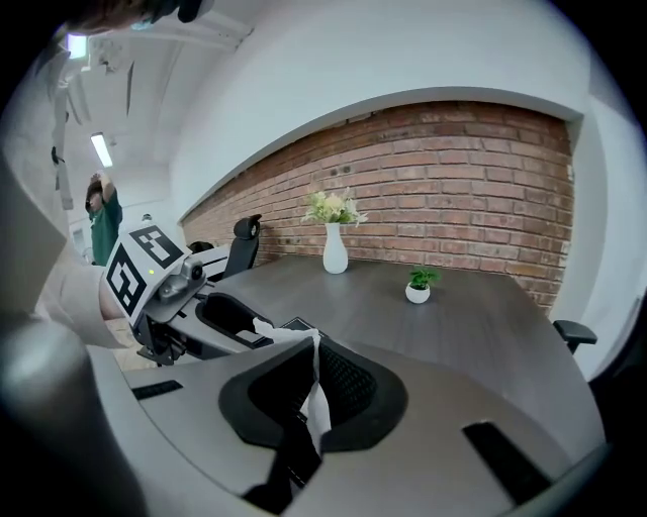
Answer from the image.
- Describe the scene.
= A wide-angle view shows a dark grey table in front of a recessed brick wall, with flowers in a vase and a little plant on top. Black mesh office equipment and a strip of white material are in the foreground. To the left are a device with black-and-white square markers and a person in a green top.
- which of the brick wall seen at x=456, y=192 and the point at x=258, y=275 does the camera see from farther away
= point at x=258, y=275
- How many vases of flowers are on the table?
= There is one vase of flowers on the table.
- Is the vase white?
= Yes, it's white.
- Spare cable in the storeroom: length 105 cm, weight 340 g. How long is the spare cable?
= The spare cable is 105 cm long.
